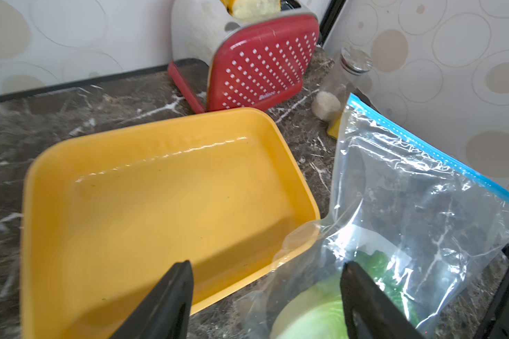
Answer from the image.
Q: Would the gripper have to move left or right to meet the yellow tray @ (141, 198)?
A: left
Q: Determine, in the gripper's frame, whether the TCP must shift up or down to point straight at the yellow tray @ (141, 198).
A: down
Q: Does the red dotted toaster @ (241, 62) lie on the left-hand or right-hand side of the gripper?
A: left
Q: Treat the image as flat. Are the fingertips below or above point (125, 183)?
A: Below.
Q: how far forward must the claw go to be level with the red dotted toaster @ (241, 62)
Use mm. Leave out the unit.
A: 321
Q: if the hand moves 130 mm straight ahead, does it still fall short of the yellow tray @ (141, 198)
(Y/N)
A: Y.
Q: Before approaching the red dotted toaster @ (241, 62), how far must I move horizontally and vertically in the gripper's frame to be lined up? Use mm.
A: left 37; up 29
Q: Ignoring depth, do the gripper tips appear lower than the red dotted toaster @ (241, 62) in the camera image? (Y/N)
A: Y.
